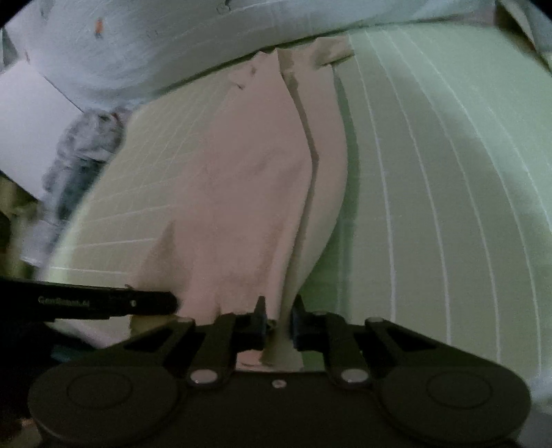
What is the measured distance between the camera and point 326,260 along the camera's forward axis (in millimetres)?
194

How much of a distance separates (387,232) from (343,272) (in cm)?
4.6

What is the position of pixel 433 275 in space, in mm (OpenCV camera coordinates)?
(107, 26, 156)

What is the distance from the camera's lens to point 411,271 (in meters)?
0.17

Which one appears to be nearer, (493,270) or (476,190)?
(493,270)

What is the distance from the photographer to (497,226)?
0.15m

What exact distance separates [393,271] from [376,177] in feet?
0.29

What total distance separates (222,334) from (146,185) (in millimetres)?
372

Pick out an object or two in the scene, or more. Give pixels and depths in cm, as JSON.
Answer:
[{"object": "pale blue quilt", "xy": [155, 41], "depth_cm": 42.1}, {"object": "mattress", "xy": [448, 190], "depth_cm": 18.0}, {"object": "grey crumpled garment", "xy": [79, 155], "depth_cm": 48.3}]

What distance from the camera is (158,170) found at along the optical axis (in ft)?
1.22

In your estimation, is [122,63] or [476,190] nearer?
[476,190]

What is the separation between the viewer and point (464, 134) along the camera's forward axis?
0.20 meters

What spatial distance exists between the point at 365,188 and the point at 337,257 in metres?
0.07

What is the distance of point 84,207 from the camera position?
1.535 ft

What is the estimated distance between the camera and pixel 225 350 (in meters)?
0.07

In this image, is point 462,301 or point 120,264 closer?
point 462,301

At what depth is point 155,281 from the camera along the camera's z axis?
0.20m

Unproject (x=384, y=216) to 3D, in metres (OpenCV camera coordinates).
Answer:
(0.082, -0.018, 0.193)
